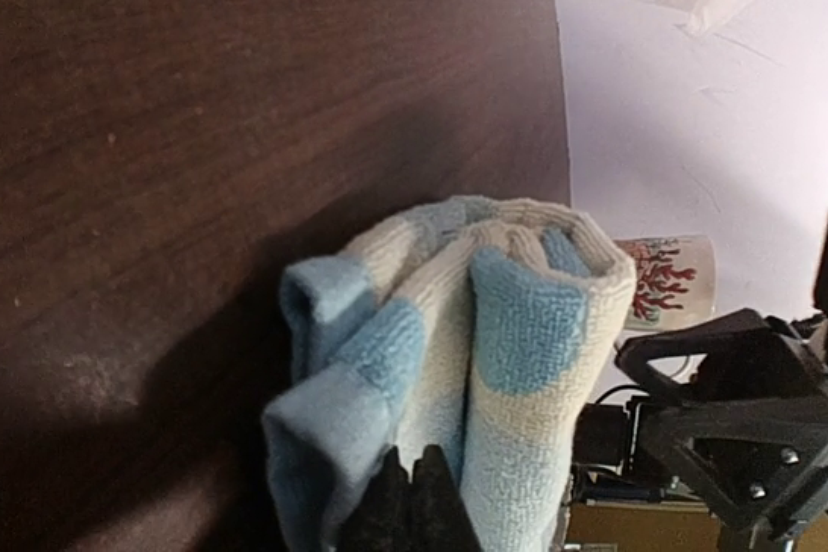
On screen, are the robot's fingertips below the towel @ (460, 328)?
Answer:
yes
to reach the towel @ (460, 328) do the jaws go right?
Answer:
yes
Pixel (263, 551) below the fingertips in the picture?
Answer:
yes
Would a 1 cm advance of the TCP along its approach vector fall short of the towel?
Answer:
yes
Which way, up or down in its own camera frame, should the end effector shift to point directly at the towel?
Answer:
up
